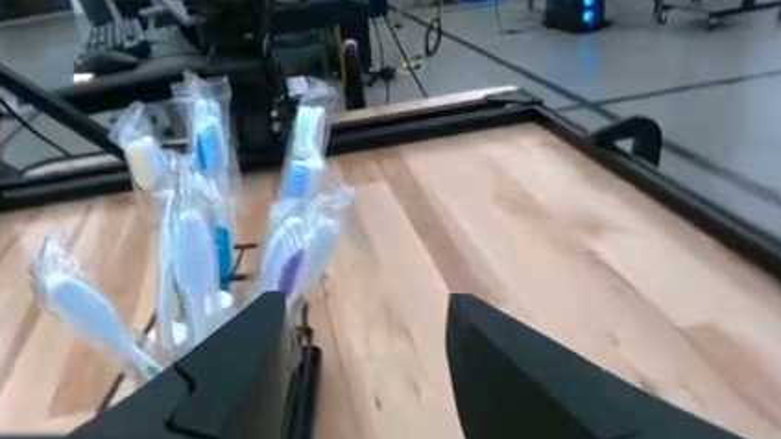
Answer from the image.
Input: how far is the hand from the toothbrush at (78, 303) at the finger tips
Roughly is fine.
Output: 14 centimetres.
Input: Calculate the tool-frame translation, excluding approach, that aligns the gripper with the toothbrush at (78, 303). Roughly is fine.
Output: Left by 9 centimetres; down by 5 centimetres.
